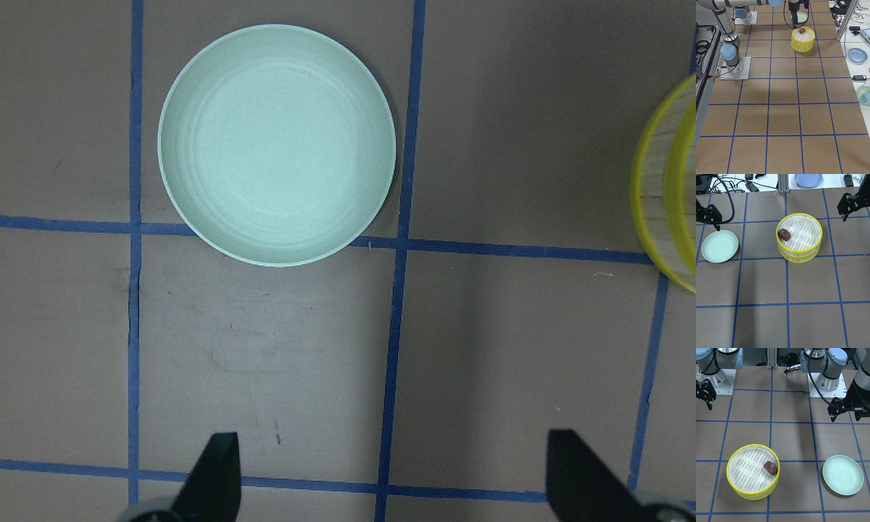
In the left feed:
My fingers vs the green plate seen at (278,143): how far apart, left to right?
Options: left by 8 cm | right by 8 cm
left by 8 cm
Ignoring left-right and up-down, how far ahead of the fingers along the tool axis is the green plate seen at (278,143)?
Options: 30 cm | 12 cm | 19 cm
30 cm
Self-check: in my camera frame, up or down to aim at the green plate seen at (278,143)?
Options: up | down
up
